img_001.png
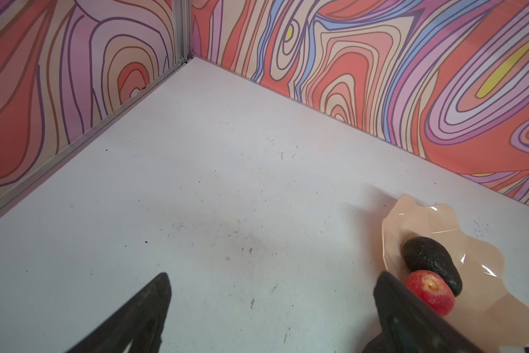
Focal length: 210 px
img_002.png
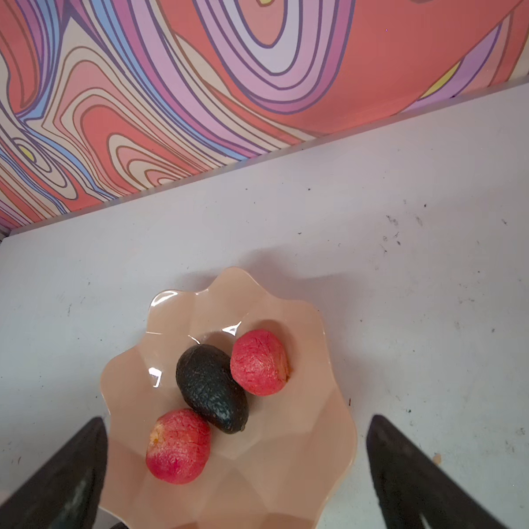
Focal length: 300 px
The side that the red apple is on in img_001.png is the right.
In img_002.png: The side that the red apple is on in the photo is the left.
